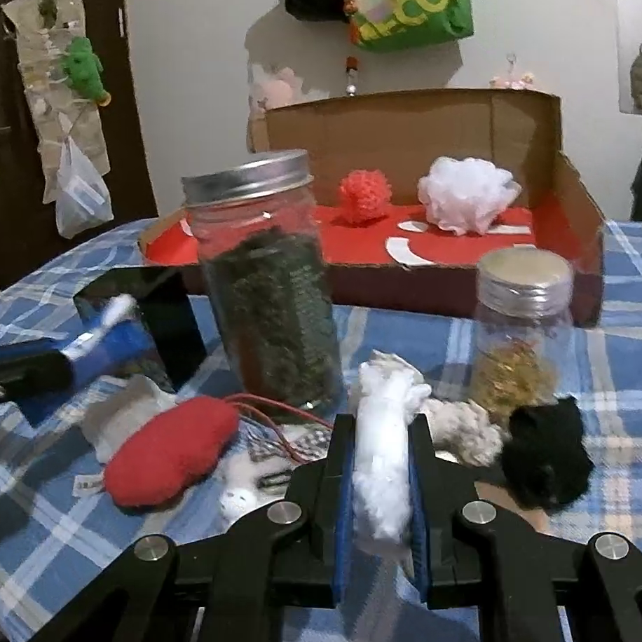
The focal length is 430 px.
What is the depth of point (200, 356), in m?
0.267
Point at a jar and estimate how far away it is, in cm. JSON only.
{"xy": [254, 226], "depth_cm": 16.4}
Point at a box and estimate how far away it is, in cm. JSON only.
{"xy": [343, 144], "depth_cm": 50.1}
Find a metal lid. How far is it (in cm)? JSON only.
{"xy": [269, 172], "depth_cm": 15.7}
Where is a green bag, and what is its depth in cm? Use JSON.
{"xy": [413, 1], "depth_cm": 89.3}
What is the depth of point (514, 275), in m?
0.165
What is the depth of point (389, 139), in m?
0.484
